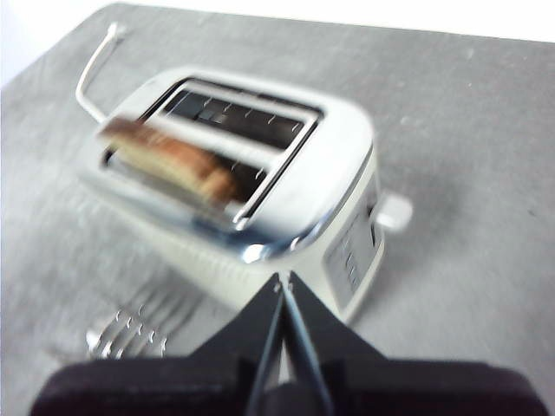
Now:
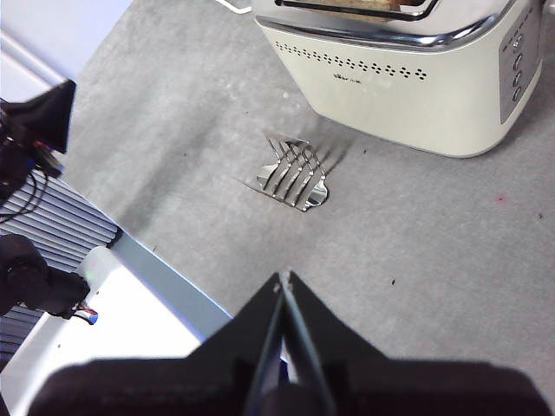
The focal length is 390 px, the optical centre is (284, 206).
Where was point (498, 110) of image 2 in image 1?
[334, 301]
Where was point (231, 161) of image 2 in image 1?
[63, 305]
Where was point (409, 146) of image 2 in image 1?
hidden
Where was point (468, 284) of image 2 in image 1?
out of view
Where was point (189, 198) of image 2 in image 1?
[2, 349]
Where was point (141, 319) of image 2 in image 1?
out of view
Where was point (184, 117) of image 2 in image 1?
[21, 239]
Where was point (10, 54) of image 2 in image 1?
out of view
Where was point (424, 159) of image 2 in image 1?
hidden
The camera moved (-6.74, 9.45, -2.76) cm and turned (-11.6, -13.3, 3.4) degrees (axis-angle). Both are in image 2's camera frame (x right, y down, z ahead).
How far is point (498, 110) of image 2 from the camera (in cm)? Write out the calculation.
Match in image 1: (334, 301)
Lens distortion: small
Corrected for the turn = (334, 301) rotated by (11.6, 13.3, -3.4) degrees = (432, 217)
Disparity in y = 217 - 110 = 107 px
Pixels from centre = 217 - 206 = 11 px
Depth = (focal length * move down - pixels from centre * move ahead) / disparity = (390 * 9.45 - 11 * (-2.76)) / 107 = (3685.5 - (-30.36)) / 107 = 3715.86 / 107 = 34.7 cm
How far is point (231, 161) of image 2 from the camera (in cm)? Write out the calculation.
Match in image 1: (63, 305)
Lens distortion: small
Corrected for the turn = (63, 305) rotated by (11.6, 13.3, -3.4) degrees = (178, 227)
Disparity in y = 227 - 161 = 66 px
Pixels from centre = 227 - 206 = 21 px
Depth = (focal length * move down - pixels from centre * move ahead) / disparity = (390 * 9.45 - 21 * (-2.76)) / 66 = (3685.5 - (-57.96)) / 66 = 3743.46 / 66 = 56.7 cm
